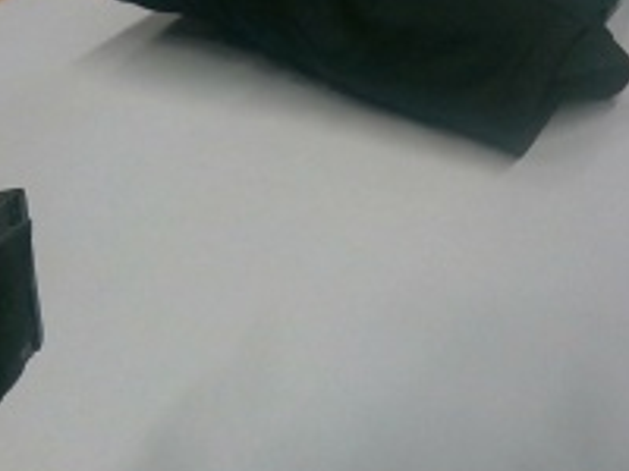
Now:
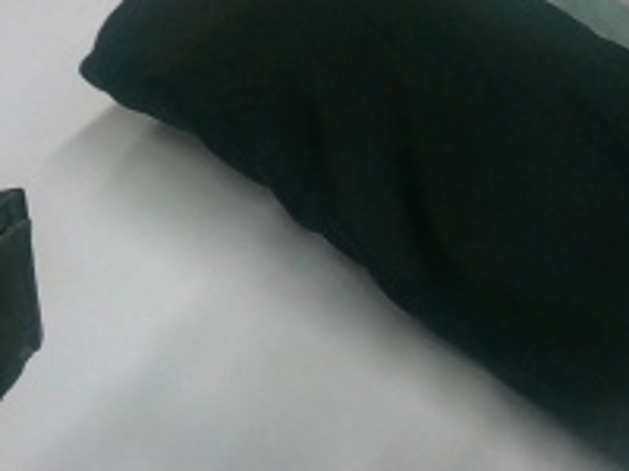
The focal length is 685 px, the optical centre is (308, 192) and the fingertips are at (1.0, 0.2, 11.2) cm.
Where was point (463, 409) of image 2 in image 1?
[391, 141]
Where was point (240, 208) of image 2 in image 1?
[228, 67]
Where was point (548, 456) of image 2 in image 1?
[455, 157]
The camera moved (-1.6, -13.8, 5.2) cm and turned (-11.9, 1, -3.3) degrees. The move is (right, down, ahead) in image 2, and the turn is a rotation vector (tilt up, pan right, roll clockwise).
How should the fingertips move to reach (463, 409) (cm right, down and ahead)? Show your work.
Same point in image 1: (391, 141)
Lens distortion: small
With the camera's turn undone = (391, 141) rotated by (11.9, -1, 3.3) degrees = (389, -1)
Parallax in y = -1 − 409 = -410 px
Pixels from centre = -1 − 192 = -193 px
Depth = (focal length × move down − pixels from centre × move ahead) ÷ parallax = (685 × (-13.8) − (-193) × 5.2) ÷ (-410) = (-9453 − (-1003.6)) ÷ (-410) = -8449.4 ÷ (-410) = 20.6 cm
Right of the camera = (x − centre x) × depth ÷ focal length = (463 − 308) × 20.6 ÷ 685 = 4.7 cm
Down from the camera = (y − centre y) × depth ÷ focal length = (409 − 192) × 20.6 ÷ 685 = 6.5 cm
Offset = (right, down, depth) − fingertips = (4.7, 6.5, 20.6) − (1.0, 0.2, 11.2) = (3.7, 6.3, 9.4) cm
Between the fingers? no
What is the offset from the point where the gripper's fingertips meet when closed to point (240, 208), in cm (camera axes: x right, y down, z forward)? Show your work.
Same point in image 1: (228, 67)
Lens distortion: small
With the camera's turn undone = (228, 67) rotated by (11.9, -1, 3.3) degrees = (222, -94)
Parallax in y = -94 − 208 = -302 px
Pixels from centre = -94 − 192 = -286 px
Depth = (focal length × move down − pixels from centre × move ahead) ÷ parallax = (685 × (-13.8) − (-286) × 5.2) ÷ (-302) = (-9453 − (-1487.2)) ÷ (-302) = -7965.8 ÷ (-302) = 26.4 cm
Right of the camera = (x − centre x) × depth ÷ focal length = (240 − 308) × 26.4 ÷ 685 = -2.6 cm
Down from the camera = (y − centre y) × depth ÷ focal length = (208 − 192) × 26.4 ÷ 685 = 0.6 cm
Offset = (right, down, depth) − fingertips = (-2.6, 0.6, 26.4) − (1.0, 0.2, 11.2) = (-3.6, 0.4, 15.2) cm
Between the fingers? no
